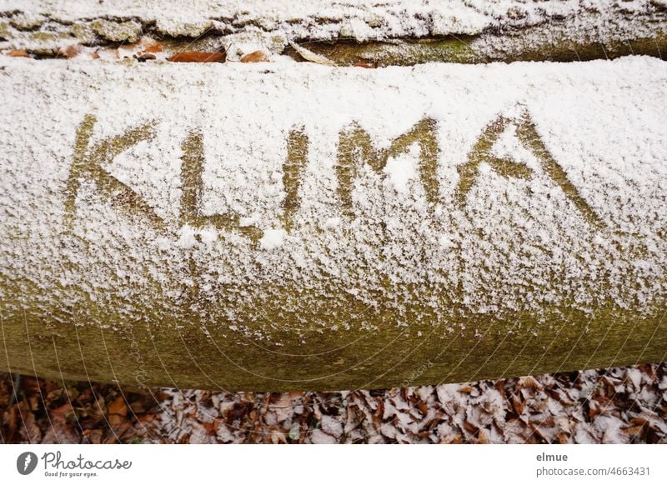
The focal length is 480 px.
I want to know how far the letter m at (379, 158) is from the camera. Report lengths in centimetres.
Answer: Close to 44.9 cm.
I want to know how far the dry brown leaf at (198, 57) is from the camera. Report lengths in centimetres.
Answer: Close to 56.3 cm.
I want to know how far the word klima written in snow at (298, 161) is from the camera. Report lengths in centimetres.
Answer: Close to 44.7 cm.
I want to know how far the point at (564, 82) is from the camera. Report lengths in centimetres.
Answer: Close to 49.1 cm.
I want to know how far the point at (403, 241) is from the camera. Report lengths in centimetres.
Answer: Close to 43.1 cm.
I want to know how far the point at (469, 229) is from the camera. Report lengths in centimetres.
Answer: Close to 43.1 cm.
